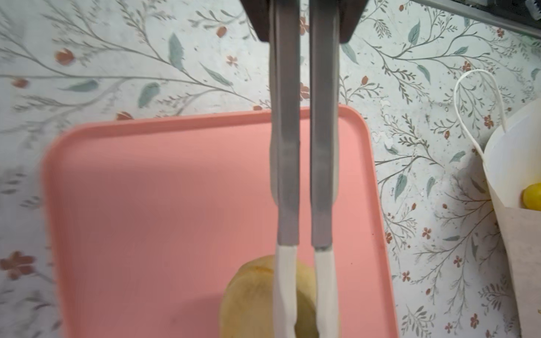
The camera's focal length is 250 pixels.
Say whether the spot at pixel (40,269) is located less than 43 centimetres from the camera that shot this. yep
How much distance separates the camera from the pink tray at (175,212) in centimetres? 21.6
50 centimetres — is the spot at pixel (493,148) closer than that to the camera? yep
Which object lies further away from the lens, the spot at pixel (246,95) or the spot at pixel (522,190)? spot at pixel (522,190)
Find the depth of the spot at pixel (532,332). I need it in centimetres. 27.9
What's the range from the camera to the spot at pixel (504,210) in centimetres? 23.1
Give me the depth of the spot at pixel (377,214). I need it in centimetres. 24.9
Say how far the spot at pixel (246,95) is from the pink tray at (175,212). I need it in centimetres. 11.3
